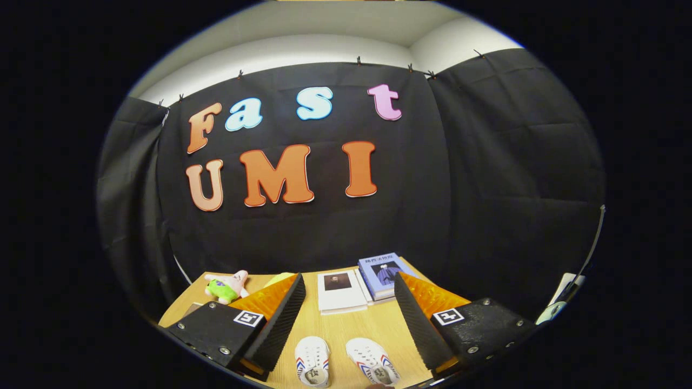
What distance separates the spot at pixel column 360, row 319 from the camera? 41.9 cm
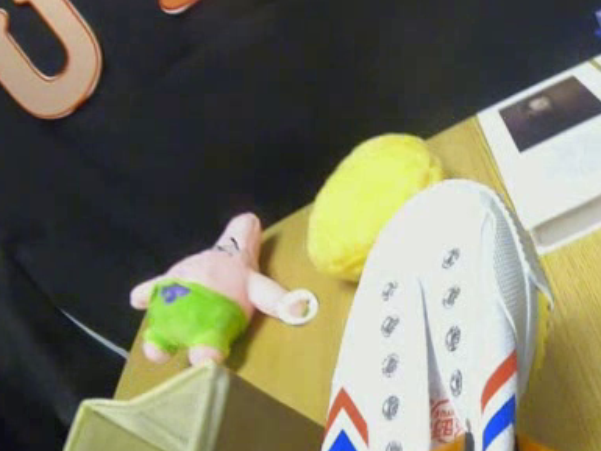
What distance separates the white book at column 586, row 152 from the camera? 39.2 cm
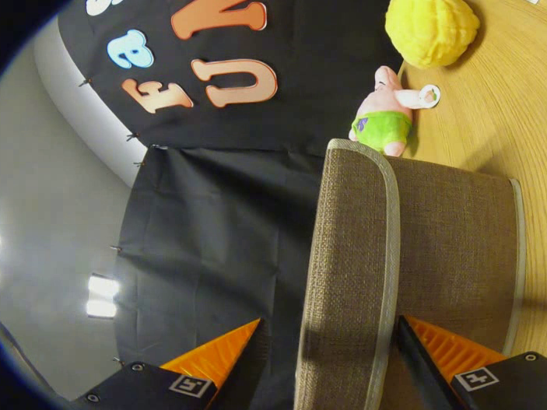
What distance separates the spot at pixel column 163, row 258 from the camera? 108.8 cm
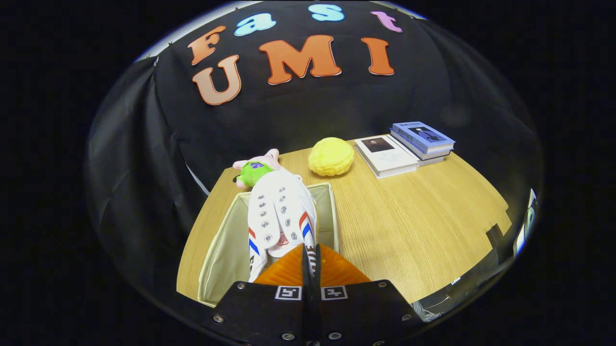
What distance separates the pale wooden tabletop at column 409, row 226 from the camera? 30.6 cm
